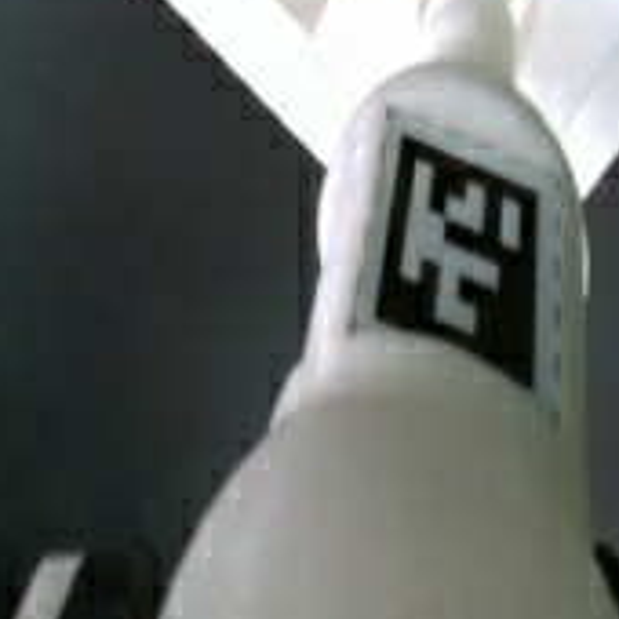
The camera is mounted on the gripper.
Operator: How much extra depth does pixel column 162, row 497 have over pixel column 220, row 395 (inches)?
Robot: 2
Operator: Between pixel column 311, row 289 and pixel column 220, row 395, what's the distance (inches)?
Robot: 3
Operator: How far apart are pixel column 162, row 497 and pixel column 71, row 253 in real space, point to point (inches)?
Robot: 4
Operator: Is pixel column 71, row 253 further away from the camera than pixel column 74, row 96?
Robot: Yep.
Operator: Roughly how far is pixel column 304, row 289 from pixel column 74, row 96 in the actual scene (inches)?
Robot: 4
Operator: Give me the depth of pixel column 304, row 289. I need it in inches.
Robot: 10
